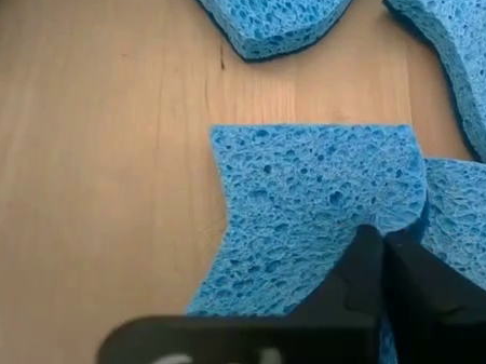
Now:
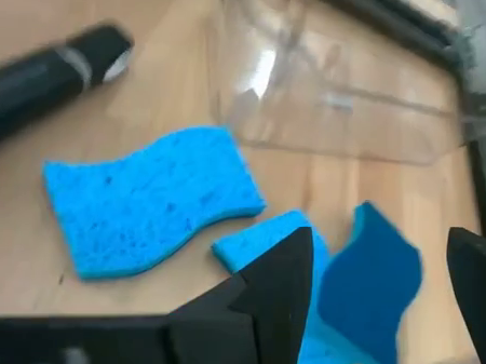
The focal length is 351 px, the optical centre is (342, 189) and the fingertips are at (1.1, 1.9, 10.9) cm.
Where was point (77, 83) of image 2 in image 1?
out of view
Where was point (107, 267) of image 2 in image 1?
[275, 30]
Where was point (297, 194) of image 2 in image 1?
out of view
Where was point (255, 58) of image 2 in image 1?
out of view
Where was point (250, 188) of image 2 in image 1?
out of view
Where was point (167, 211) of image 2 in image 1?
out of view
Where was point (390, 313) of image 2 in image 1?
out of view
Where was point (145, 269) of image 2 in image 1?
[318, 35]
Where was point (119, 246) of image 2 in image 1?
out of view
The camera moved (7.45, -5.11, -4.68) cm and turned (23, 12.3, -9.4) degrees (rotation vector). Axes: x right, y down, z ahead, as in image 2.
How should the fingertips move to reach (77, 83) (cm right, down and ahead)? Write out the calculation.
Match in image 1: out of view, so can't triangulate
Depth by eye ≈ 20.5 cm
Right of the camera ≈ -15.8 cm
Down from the camera ≈ -6.2 cm
From the fingertips = (right, down, depth) - fingertips = (-15.8, -6.2, 20.5) - (1.1, 1.9, 10.9) = (-16.9, -8.1, 9.6) cm
Is that point where the fingertips would close? no
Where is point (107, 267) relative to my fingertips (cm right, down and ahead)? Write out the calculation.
Match in image 1: (275, 30)
Lens distortion: small
Without the rotation = (275, 30) rotated by (-23, -12.3, 9.4) degrees = (218, 162)
Disparity in x = 218 - 107 = 111 px
Pixels from centre = 218 - 342 = -124 px
Depth = (focal length * move right - pixels from centre * move ahead) / disparity = (351 * 7.45 - (-124) * (-4.68)) / 111 = (2614.95 - 580.32) / 111 = 2034.63 / 111 = 18.3 cm
Right of the camera ≈ -12.4 cm
Down from the camera ≈ 4.1 cm
From the fingertips = (right, down, depth) - fingertips = (-12.4, 4.1, 18.3) - (1.1, 1.9, 10.9) = (-13.5, 2.2, 7.4) cm
Is that point where the fingertips would close? no
